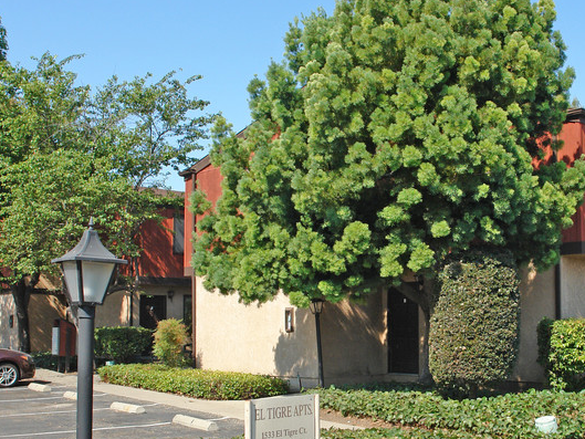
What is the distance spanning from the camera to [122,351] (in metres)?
24.3

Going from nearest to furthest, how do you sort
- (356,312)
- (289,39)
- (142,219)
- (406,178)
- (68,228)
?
(406,178), (289,39), (356,312), (68,228), (142,219)

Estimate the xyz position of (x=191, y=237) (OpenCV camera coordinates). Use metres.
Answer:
(-2.21, 0.42, 17.95)

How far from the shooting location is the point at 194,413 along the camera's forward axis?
1447cm

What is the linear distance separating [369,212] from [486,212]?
2.03 m

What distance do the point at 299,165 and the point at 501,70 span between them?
379 cm

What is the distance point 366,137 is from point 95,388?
10257mm

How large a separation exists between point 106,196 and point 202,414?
9454mm

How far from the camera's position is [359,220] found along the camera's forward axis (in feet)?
43.3

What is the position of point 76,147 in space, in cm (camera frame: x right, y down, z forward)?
(-624, -206, 2424)

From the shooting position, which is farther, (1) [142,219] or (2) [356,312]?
(1) [142,219]

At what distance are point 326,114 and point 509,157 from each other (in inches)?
116

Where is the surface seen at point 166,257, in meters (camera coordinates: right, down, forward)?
(-4.54, 1.41, 29.37)

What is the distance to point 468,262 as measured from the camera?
500 inches

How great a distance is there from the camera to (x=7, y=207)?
23.1 metres

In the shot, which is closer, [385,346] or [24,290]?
[385,346]

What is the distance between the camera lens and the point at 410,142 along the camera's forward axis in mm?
12462

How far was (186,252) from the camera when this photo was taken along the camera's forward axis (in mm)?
21267

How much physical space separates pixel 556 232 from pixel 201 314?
10.6 meters

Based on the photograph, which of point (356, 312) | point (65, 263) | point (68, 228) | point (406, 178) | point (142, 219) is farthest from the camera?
point (142, 219)

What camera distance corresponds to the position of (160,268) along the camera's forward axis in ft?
95.9

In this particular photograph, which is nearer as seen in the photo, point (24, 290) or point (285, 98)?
point (285, 98)

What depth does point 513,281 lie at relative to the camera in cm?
1275
